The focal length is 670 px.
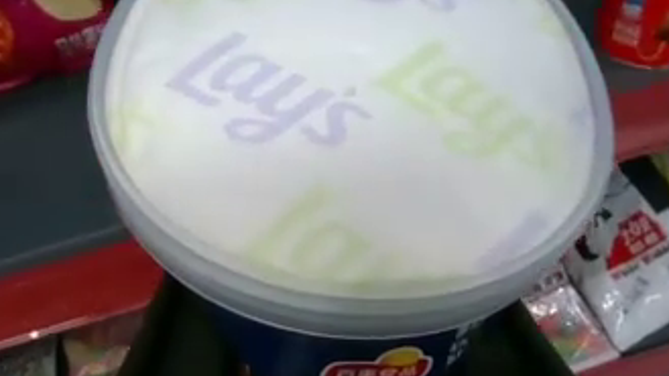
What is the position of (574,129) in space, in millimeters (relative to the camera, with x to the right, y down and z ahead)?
(27, -6, 79)

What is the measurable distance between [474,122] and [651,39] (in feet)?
1.190

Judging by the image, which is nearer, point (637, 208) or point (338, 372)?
point (338, 372)

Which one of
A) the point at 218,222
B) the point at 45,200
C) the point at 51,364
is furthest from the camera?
the point at 51,364

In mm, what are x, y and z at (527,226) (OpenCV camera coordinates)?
(20, 4, 72)

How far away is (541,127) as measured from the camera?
0.257 feet

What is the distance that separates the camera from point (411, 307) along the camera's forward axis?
6.7 centimetres

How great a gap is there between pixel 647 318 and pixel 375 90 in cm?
75.7

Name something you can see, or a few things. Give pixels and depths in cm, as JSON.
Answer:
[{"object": "white lid", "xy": [350, 102], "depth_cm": 7.7}]

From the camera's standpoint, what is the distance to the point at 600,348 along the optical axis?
0.722 meters

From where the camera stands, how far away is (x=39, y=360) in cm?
75.4

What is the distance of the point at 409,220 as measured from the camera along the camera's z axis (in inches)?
2.77

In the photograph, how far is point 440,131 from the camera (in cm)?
7.6

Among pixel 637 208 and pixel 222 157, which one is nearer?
pixel 222 157

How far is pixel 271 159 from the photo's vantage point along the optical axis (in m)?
0.072

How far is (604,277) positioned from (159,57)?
0.754m

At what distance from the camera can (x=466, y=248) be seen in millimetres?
70
